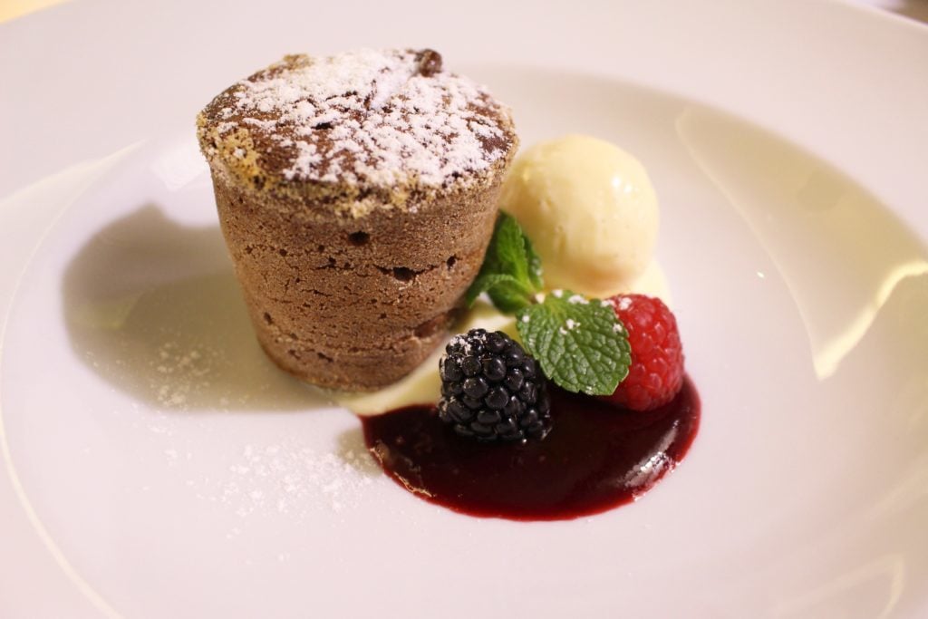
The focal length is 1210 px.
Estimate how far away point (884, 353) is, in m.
0.26
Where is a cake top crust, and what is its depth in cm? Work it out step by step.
Position in the image: (356, 121)
Edges: (198, 121), (512, 127)
Size in pixels = √((512 - 198)² + (127 - 121)²) = 314 px
Actual size ≈ 6.1 cm
Distance from the camera = focal length × actual size / size in pixels = 1210 × 6.1 / 314 = 23.5 cm
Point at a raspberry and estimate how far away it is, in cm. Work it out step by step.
Position in the image: (649, 353)
Edges: (644, 295), (652, 408)
Size in pixels = √((652 - 644)² + (408 - 295)²) = 113 px
Actual size ≈ 2.4 cm
Distance from the camera = focal length × actual size / size in pixels = 1210 × 2.4 / 113 = 25.7 cm
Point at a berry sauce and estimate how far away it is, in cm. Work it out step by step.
Position in the image: (540, 469)
Edges: (384, 469), (691, 443)
Size in pixels = √((691 - 384)² + (469 - 443)²) = 308 px
Actual size ≈ 6.3 cm
Distance from the camera = focal length × actual size / size in pixels = 1210 × 6.3 / 308 = 24.8 cm
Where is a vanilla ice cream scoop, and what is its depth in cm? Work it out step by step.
Position in the image: (584, 214)
Edges: (537, 145), (632, 282)
Size in pixels = √((632 - 537)² + (282 - 145)²) = 167 px
Actual size ≈ 3.8 cm
Distance from the camera = focal length × actual size / size in pixels = 1210 × 3.8 / 167 = 27.5 cm
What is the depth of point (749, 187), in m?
0.30
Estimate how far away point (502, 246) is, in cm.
27.1
